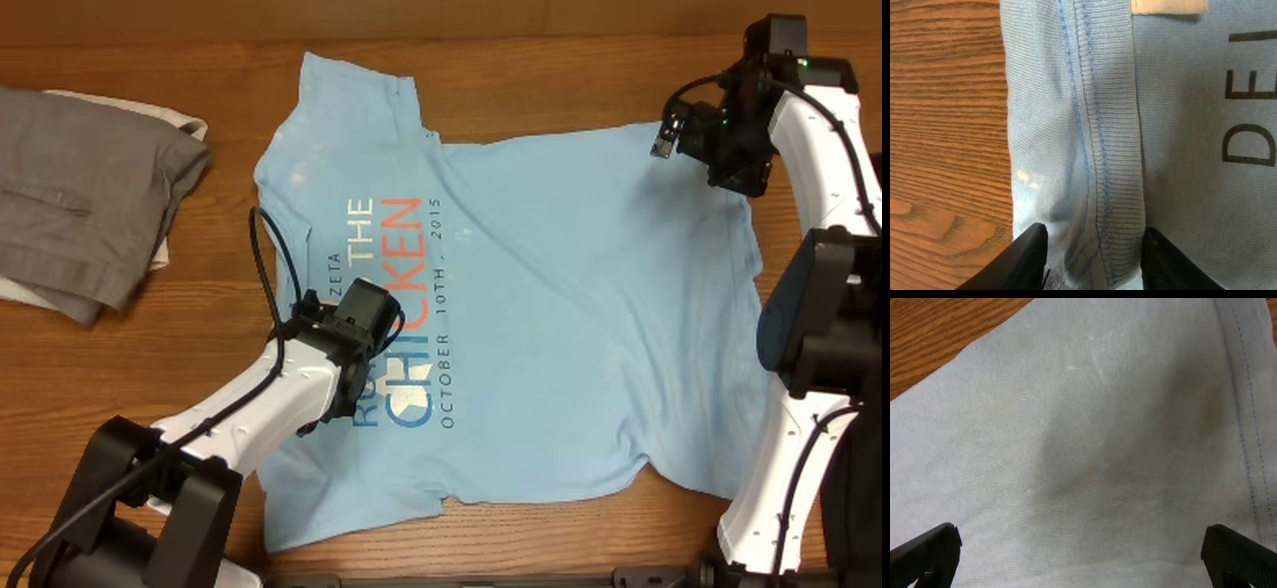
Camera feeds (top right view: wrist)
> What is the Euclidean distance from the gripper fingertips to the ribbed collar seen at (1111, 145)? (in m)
The gap is 0.035 m.
